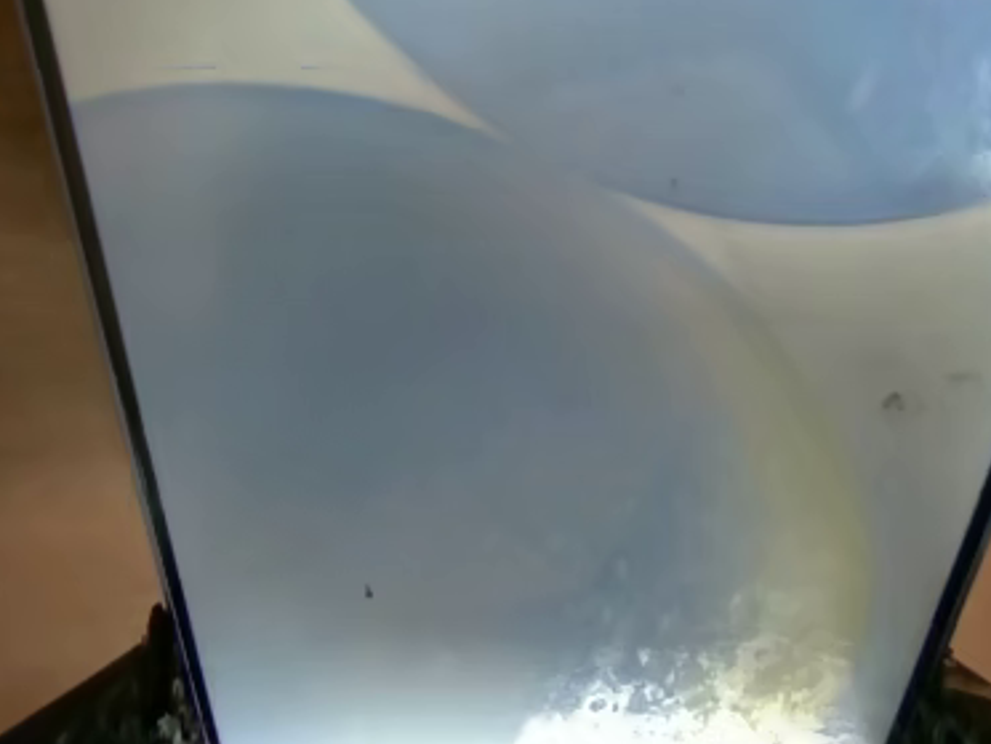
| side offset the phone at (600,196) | Right by 4 millimeters. |
